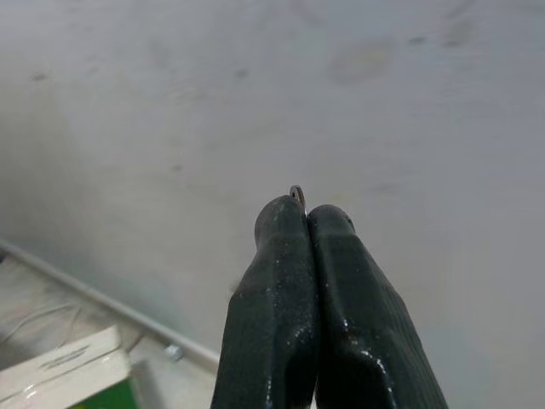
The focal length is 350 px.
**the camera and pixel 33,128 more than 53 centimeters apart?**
yes

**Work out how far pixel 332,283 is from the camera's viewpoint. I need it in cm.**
6.3 centimeters

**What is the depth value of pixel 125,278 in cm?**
103.2 centimeters

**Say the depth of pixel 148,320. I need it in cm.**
108.0 centimeters

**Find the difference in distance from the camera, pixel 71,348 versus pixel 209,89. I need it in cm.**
36.6 centimeters

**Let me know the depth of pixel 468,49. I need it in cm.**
35.4 centimeters

